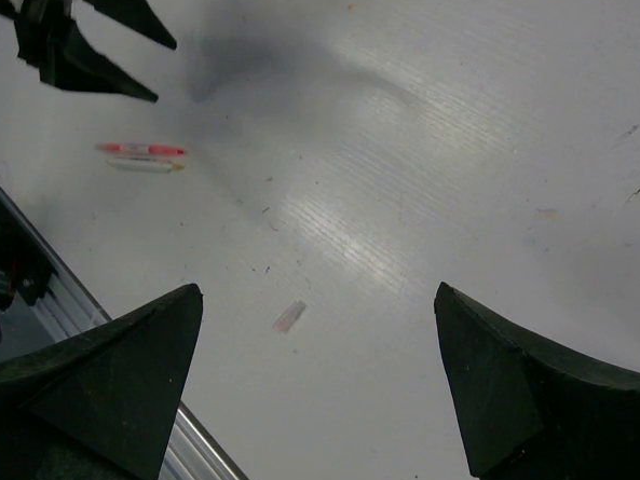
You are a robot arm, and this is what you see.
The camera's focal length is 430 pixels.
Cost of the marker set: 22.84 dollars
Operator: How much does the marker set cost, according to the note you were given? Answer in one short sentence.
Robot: The marker set costs 22.84 dollars.
Operator: Depth of the surface at (329, 184) from the viewer (inches)? Digits only.
Robot: 13.4
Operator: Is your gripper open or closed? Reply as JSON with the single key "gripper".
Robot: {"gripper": "open"}
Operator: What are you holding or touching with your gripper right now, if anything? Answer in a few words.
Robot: Nothing at all
Operator: Taking depth into account, what's the distance between the spot at (288, 317) and the surface at (538, 474) (inches)? Digits only.
Robot: 11.8
Operator: The spot at (288, 317) — depth (inches)? Digits only.
Robot: 14.4
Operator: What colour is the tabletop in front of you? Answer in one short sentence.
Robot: The tabletop is a whitish grey.
